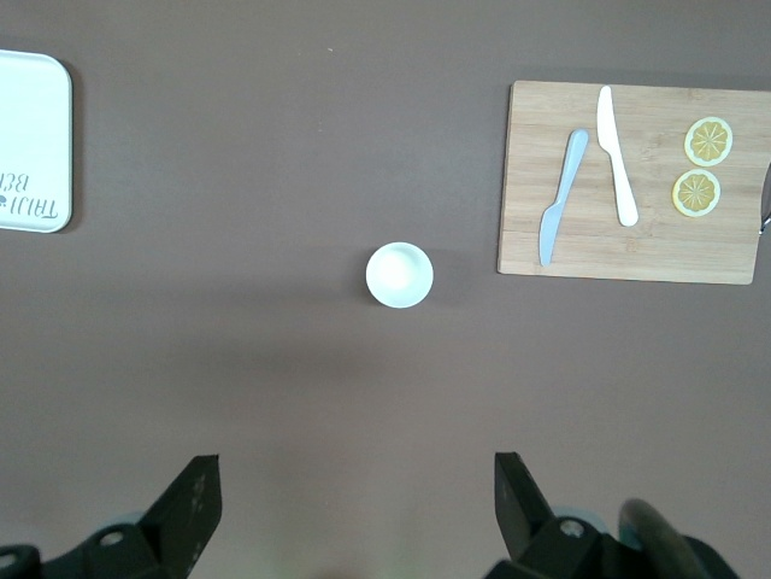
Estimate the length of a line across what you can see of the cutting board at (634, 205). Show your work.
True size ~ 23.9 cm
Edges: (631, 278), (640, 85)
Size in the image = sqrt((640 - 631)**2 + (278 - 85)**2) = 193 px
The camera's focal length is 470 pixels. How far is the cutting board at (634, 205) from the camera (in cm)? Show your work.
Depth = focal length * true size / size in the image = 470 * 23.9 / 193 = 58.2 cm
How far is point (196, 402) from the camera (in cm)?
64.6
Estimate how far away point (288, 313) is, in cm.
62.6
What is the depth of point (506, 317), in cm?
62.3
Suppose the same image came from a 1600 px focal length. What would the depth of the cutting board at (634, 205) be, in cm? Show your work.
Depth = focal length * true size / size in the image = 1600 * 23.9 / 193 = 198.1 cm
